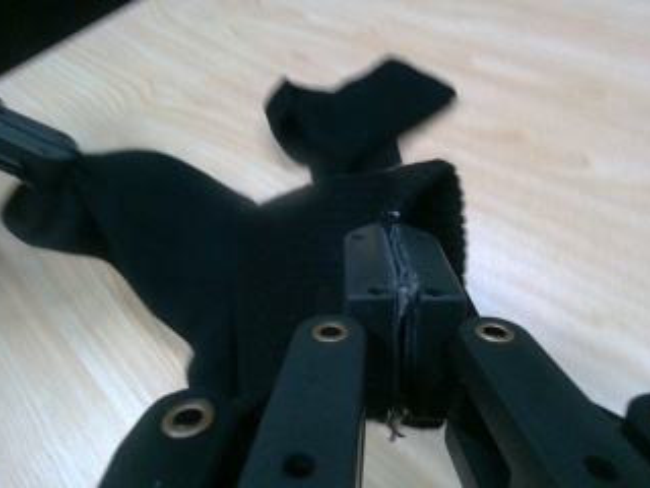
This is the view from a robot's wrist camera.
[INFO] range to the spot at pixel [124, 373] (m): 0.232
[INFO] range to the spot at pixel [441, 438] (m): 0.182
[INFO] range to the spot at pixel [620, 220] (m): 0.225
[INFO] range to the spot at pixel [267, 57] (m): 0.394
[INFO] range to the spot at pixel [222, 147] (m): 0.330
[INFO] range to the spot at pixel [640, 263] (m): 0.210
